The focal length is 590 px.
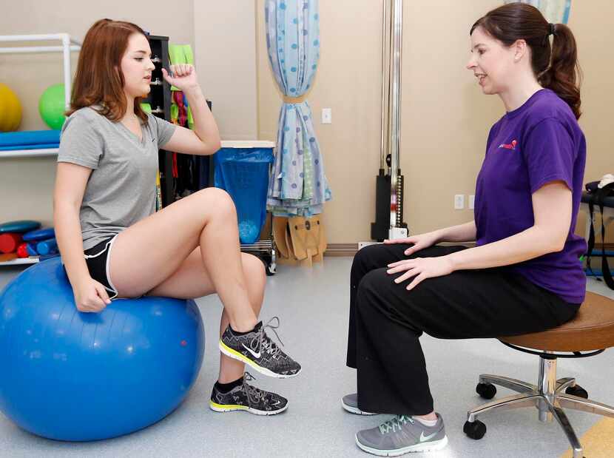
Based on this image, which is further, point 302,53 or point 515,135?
point 302,53

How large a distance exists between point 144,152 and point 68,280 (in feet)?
1.42

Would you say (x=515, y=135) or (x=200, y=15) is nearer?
(x=515, y=135)

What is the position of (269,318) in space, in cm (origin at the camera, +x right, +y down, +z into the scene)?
(-18, 44, 288)

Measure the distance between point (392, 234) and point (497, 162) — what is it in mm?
2264

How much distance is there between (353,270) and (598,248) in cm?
296

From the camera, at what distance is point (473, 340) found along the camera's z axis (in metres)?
2.55

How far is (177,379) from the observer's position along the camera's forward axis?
1.69 meters

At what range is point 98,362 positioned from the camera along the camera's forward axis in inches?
60.1

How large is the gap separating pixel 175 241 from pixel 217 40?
8.93 feet

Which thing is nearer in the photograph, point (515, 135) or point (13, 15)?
point (515, 135)

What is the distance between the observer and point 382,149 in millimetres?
4344

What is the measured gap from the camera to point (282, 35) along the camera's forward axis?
12.6ft

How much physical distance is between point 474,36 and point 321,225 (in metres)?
2.76

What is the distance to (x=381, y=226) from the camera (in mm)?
4301

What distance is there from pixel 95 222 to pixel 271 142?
2042 millimetres

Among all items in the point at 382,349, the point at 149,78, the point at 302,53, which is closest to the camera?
the point at 382,349

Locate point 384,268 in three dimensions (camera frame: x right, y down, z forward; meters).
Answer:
(0.21, 0.11, 1.61)

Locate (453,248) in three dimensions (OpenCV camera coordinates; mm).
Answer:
(455, 62, 1827)

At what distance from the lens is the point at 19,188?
13.6 ft

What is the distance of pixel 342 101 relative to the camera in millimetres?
4344

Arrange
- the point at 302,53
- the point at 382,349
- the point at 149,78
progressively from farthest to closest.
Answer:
the point at 302,53 → the point at 149,78 → the point at 382,349

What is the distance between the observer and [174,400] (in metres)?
1.73
